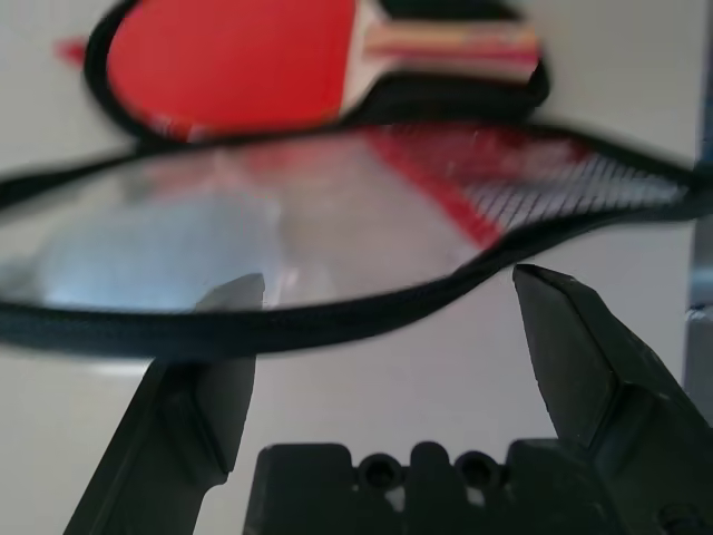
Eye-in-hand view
**Distance, the point at [319, 149] to the point at [67, 281] in millimetres? Number only.**
138

**i need the depth for the point at [319, 149]
(Unit: millimetres) Number only.**
243

**Distance, the point at [672, 459] to the point at [282, 162] in millimetres? Number only.**
213

**closest to cam between the point at [502, 302] and the point at [282, 162]?**
point at [502, 302]

**Which object, the point at [672, 459] or the point at [67, 281], has more distance to the camera?**
point at [67, 281]

**What's the camera's distance to the point at [173, 133] in millimetres? Number only.**
249

